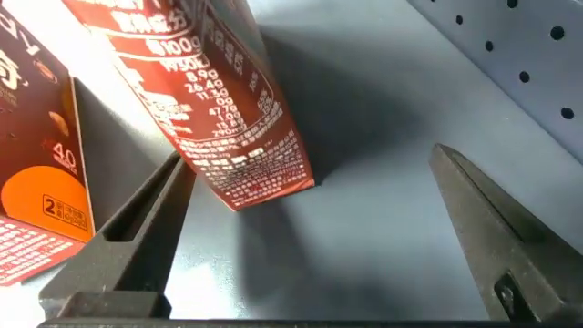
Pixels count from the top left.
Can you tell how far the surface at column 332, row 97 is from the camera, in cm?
17.7 centimetres

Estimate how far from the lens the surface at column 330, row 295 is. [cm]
12.8 centimetres

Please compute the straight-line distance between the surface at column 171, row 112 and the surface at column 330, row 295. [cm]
9.8 centimetres

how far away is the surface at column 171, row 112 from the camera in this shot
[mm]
83 millimetres

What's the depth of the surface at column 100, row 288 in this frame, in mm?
66 millimetres

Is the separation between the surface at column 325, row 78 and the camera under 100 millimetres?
No

